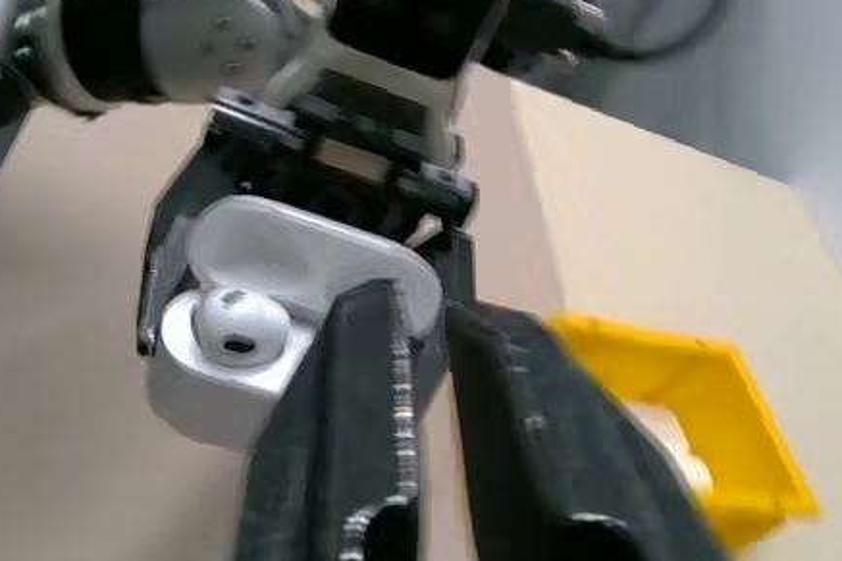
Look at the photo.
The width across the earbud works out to 0.019 metres.
